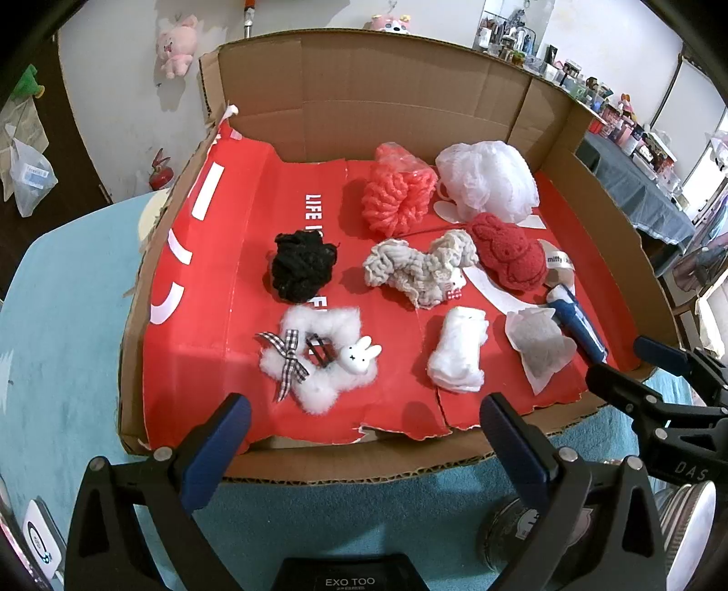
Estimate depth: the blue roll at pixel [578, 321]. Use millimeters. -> roughly 171 mm
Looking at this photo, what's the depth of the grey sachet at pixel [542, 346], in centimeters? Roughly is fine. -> roughly 16 cm
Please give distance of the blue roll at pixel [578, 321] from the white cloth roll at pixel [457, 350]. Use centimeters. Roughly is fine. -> roughly 12 cm
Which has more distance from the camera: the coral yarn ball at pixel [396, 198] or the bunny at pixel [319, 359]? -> the coral yarn ball
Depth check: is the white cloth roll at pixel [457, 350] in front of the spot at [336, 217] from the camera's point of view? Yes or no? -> yes
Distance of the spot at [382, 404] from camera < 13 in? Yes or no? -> yes
